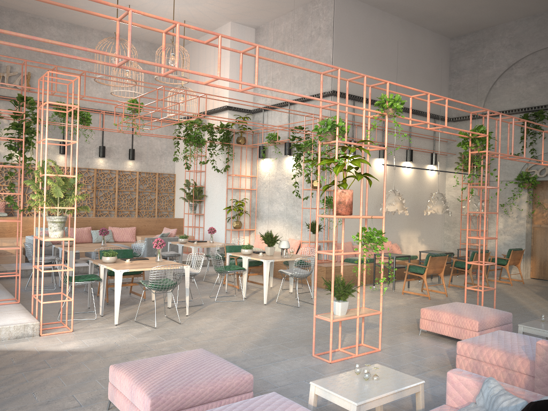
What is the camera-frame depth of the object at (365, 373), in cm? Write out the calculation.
Opposite edges: (355, 367), (379, 368)
Physical size across the view ≈ 20.5 cm
Size in the image = sqrt((379 - 355)^2 + (368 - 367)^2) = 24 px
Focal length ≈ 470 px
Distance from the camera = focal length * physical size / size in the image = 470 * 20.5 / 24 = 401.5 cm
